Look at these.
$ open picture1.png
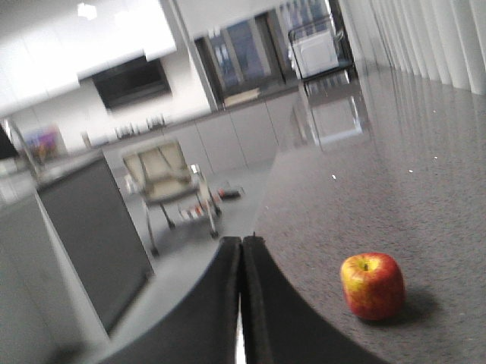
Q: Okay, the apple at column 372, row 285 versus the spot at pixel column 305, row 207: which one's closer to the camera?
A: apple at column 372, row 285
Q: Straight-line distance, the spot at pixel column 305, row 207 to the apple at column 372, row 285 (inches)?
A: 16
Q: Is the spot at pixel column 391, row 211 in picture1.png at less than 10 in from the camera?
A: No
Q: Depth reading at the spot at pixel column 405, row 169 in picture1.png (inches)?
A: 32
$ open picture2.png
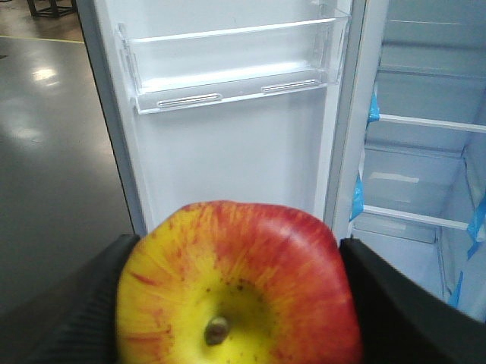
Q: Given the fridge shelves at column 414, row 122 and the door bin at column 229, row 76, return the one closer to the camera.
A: door bin
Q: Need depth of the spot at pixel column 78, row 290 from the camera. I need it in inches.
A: 3
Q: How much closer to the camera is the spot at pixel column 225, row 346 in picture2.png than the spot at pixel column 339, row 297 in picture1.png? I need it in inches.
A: 15
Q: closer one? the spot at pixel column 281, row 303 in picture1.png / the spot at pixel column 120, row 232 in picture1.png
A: spot at pixel column 281, row 303 in picture1.png
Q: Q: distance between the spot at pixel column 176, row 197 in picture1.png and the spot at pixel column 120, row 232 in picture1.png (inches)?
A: 22
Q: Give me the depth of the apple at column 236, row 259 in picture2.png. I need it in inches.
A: 4
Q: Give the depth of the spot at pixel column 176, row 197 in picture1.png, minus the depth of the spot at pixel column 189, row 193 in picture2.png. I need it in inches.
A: 86
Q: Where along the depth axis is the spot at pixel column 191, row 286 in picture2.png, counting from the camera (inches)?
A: 4
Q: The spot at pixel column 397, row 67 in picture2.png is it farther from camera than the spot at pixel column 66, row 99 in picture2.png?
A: No
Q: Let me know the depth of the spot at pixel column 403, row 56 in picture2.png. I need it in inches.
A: 42
